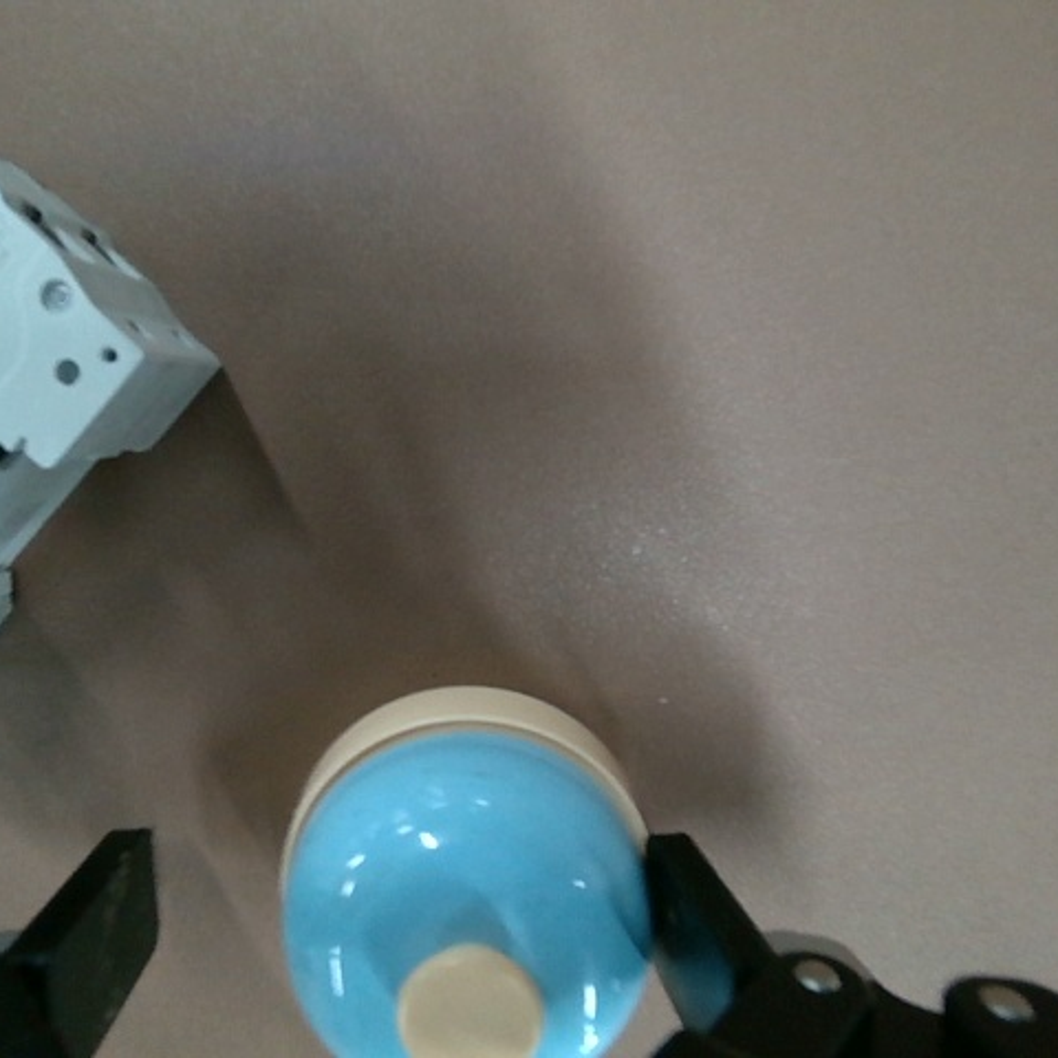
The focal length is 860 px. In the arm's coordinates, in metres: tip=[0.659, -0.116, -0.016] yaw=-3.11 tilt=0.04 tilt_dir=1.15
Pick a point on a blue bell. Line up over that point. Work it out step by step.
Blue bell: at (463, 882)
Where the gripper would land: (400, 842)
Offset right in the picture ≈ 0.013 m
Offset up in the picture ≈ 0.019 m, after correcting for the viewing angle (in raw pixels, the point is below the landing spot)
Picture right, in the arm's axes = (cos(yaw), sin(yaw)) = (cos(-3.11), sin(-3.11)) = (-1.000, -0.032)
Picture up, in the arm's axes = (-sin(yaw), cos(yaw)) = (0.032, -1.000)
Move = offset right × picture right + offset up × picture up = 0.013 × (-1.000, -0.032) + 0.019 × (0.032, -1.000) = (-0.012, -0.019) m
Target = tip + move = (0.659, -0.116) + (-0.012, -0.019) = (0.647, -0.135) m
Distance to move = √((-0.012)² + (-0.019)²) = 0.022 m
Lined up before moving (within 0.02 m)? 0.022 ≥ 0.02, so no
